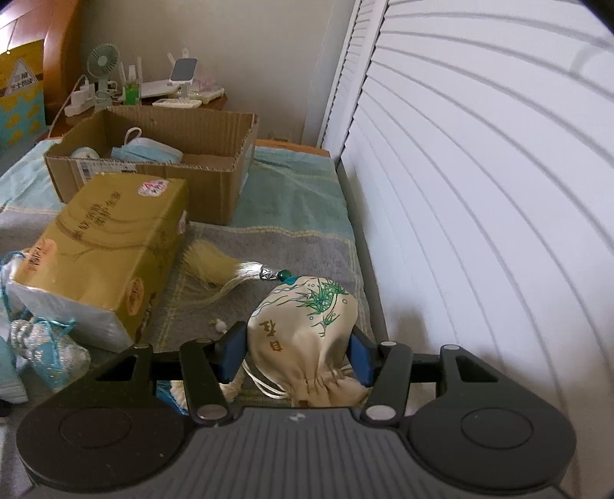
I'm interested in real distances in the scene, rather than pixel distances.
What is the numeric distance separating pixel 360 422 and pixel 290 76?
961 mm

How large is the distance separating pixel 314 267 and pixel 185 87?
686mm

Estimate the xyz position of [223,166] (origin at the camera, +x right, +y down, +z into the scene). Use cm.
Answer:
(-9.1, -11.8, 32.9)

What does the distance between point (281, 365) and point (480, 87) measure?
19.9cm

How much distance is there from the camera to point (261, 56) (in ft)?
2.370

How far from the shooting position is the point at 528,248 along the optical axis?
0.099 meters

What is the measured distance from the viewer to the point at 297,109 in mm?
864

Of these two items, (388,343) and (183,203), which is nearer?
(388,343)

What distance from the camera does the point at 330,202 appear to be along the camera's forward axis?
12.71 inches

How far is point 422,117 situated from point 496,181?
0.113 meters

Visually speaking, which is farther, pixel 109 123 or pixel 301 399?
pixel 109 123

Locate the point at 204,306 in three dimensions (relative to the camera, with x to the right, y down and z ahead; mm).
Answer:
(-69, 32, 200)

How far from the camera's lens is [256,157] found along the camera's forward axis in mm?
367

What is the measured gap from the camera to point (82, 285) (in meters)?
0.128

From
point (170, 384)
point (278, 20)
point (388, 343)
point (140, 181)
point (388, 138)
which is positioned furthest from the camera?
point (278, 20)

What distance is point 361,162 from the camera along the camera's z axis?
13.81 inches

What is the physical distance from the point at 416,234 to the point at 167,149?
0.289m

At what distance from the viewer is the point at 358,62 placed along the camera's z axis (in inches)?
14.27

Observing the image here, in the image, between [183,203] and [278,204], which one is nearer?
[183,203]

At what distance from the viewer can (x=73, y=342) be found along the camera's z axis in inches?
5.17

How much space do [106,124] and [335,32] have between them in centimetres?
72.1

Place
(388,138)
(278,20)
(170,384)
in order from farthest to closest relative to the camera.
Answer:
(278,20) > (388,138) > (170,384)

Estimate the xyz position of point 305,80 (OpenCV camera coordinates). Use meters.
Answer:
(0.023, -0.586, 0.786)
